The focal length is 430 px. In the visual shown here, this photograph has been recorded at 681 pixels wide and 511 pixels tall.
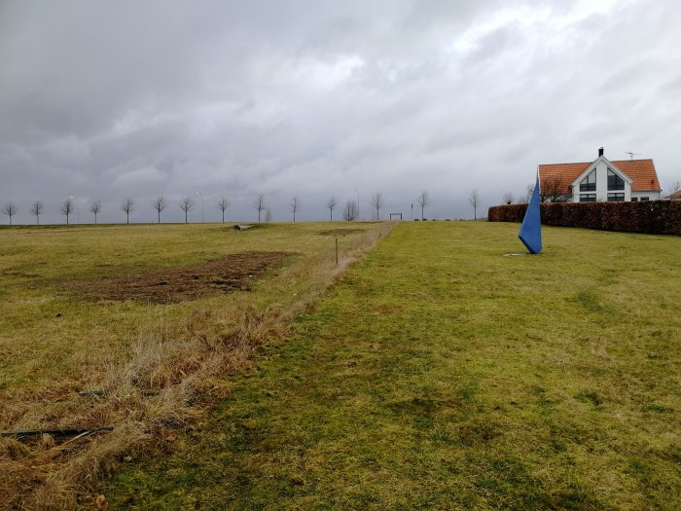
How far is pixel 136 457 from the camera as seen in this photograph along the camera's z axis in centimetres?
357

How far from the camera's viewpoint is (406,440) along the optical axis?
375 centimetres

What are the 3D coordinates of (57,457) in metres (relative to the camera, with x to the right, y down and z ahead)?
(-2.30, 1.64, 3.52)

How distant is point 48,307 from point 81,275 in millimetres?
5455

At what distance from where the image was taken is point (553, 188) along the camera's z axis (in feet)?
175

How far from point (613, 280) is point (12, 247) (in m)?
30.1

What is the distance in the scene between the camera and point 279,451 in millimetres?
3637

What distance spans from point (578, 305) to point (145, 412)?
309 inches

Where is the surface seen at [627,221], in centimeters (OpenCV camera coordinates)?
(1818, -216, 2747)

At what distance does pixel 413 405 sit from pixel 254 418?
1602mm

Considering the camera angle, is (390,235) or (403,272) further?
(390,235)

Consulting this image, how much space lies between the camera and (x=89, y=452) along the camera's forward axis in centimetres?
342

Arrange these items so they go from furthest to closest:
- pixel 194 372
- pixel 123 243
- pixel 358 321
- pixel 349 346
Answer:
1. pixel 123 243
2. pixel 358 321
3. pixel 349 346
4. pixel 194 372

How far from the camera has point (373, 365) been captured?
5.53m

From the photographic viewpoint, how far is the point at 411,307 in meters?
8.45

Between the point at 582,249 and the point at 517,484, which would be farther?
the point at 582,249

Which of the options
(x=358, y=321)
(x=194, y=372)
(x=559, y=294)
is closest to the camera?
(x=194, y=372)

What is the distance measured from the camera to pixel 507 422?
403 cm

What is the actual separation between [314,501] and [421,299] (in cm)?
641

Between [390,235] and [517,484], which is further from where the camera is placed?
[390,235]

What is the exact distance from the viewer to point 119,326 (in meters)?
8.34

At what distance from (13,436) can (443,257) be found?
13445 millimetres

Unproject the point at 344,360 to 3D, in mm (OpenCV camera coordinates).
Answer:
(58, 1392, 5734)
